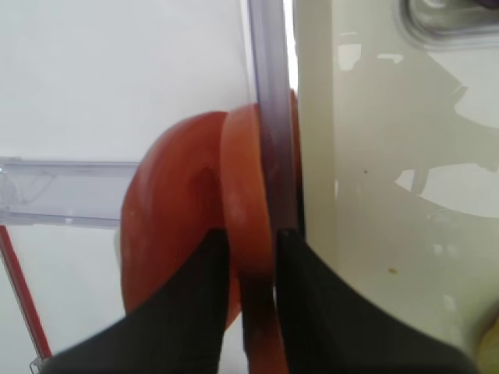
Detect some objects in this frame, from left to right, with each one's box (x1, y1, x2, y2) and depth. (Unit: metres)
- clear plastic container: [0, 0, 292, 353]; 0.170 m
- clear plastic container: [296, 0, 499, 358]; 0.137 m
- clear plastic container: [393, 0, 499, 50]; 0.122 m

